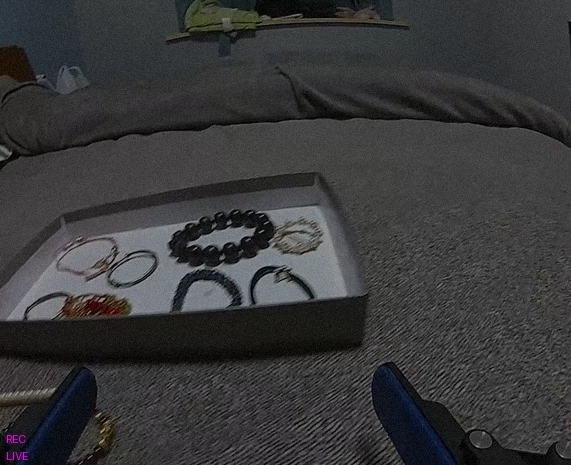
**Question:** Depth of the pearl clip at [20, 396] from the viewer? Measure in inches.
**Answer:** 5.8in

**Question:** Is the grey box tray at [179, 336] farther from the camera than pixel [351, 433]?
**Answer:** yes

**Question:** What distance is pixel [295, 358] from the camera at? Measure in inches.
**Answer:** 7.0in

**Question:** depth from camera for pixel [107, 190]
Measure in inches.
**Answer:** 18.7in

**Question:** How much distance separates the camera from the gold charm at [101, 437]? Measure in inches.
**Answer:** 5.1in

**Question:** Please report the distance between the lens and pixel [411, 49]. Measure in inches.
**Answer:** 79.6in

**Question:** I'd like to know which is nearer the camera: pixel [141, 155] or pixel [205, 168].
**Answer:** pixel [205, 168]

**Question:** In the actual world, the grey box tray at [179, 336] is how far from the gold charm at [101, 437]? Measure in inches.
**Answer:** 2.8in

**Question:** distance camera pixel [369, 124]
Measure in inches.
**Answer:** 26.5in

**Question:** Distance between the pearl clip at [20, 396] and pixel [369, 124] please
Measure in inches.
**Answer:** 27.7in

